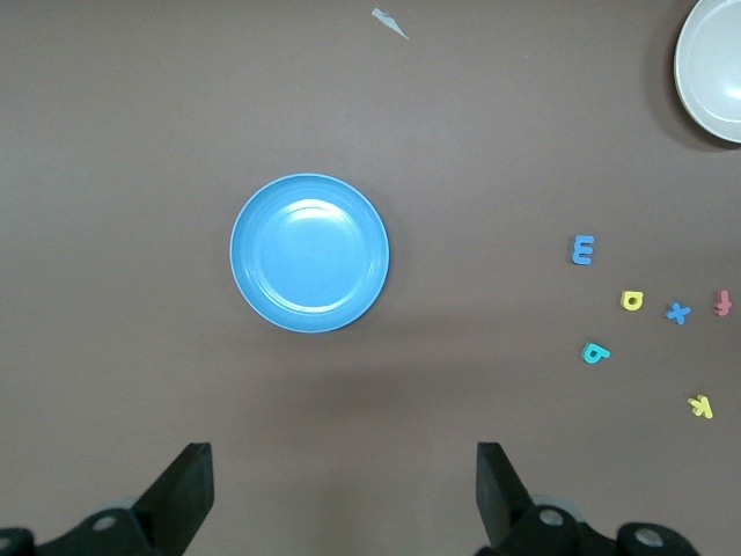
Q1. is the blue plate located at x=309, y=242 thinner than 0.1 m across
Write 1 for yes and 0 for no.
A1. 0

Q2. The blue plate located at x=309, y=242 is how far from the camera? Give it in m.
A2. roughly 0.572 m

